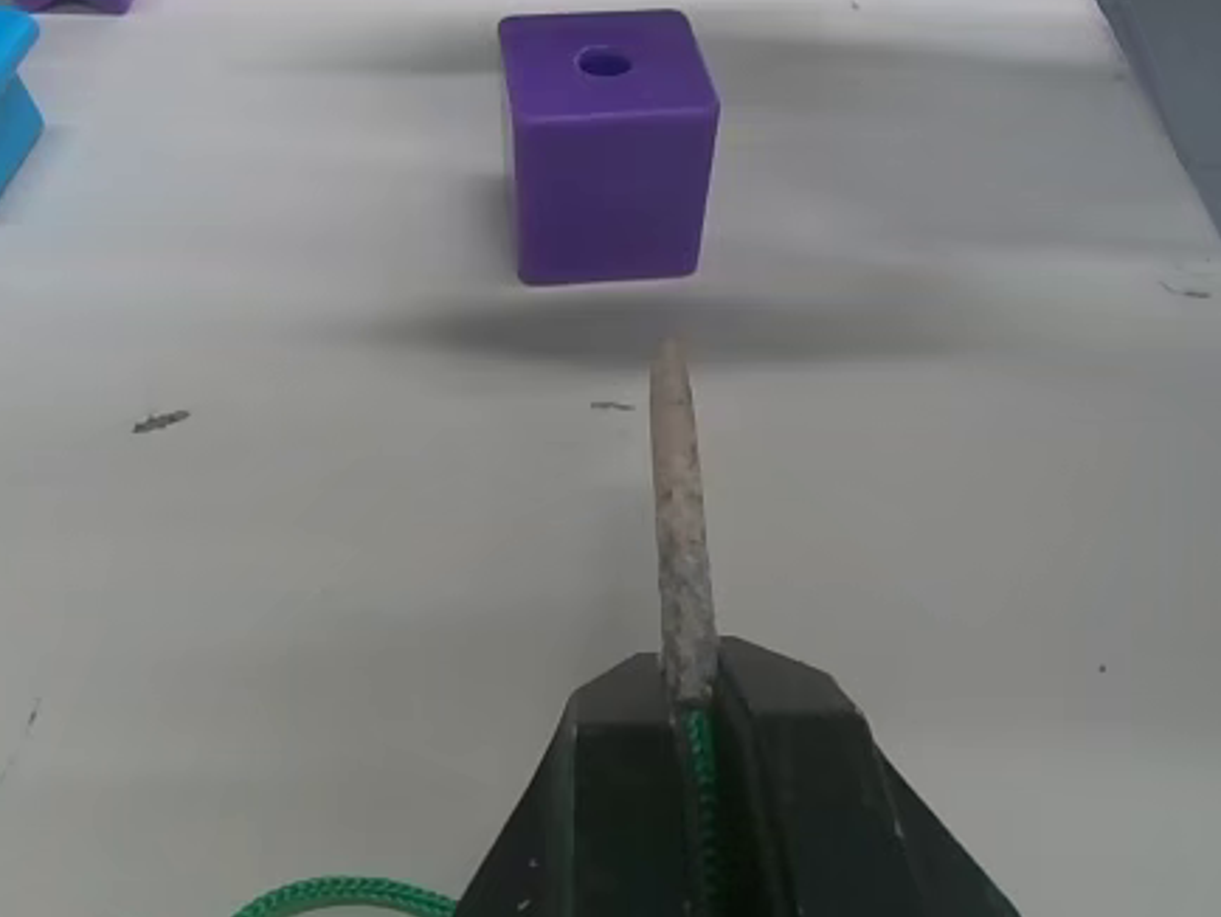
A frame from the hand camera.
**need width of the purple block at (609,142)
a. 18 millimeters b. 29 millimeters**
b. 29 millimeters

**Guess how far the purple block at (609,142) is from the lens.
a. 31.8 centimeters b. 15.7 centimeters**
b. 15.7 centimeters

